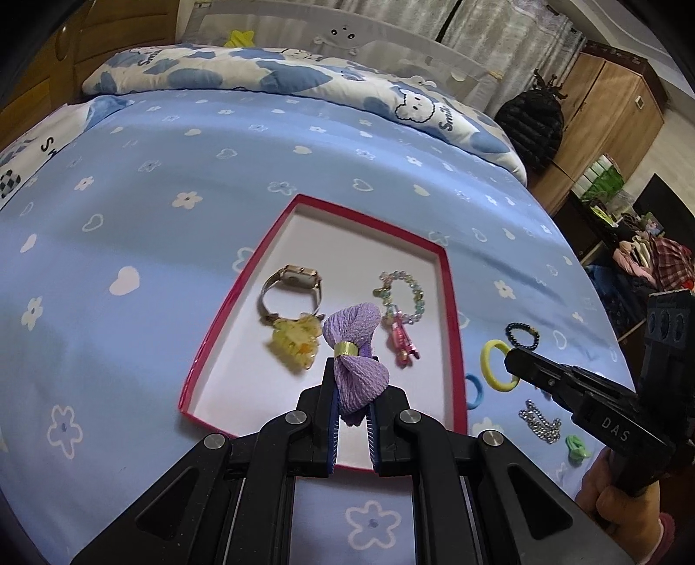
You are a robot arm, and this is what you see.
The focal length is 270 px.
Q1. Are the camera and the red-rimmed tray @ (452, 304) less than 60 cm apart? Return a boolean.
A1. True

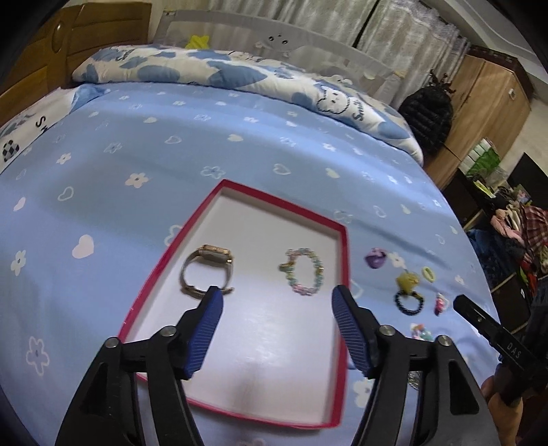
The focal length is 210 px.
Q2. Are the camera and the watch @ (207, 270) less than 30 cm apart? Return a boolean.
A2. True

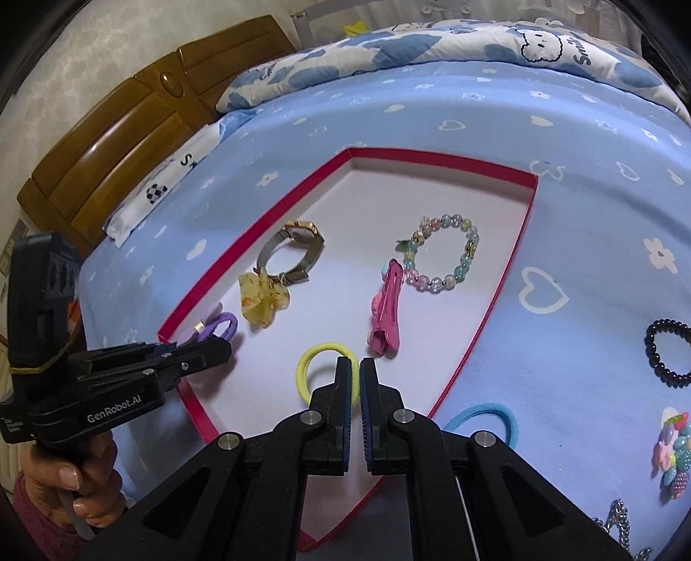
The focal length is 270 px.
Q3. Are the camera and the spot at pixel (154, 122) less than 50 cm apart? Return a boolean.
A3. False

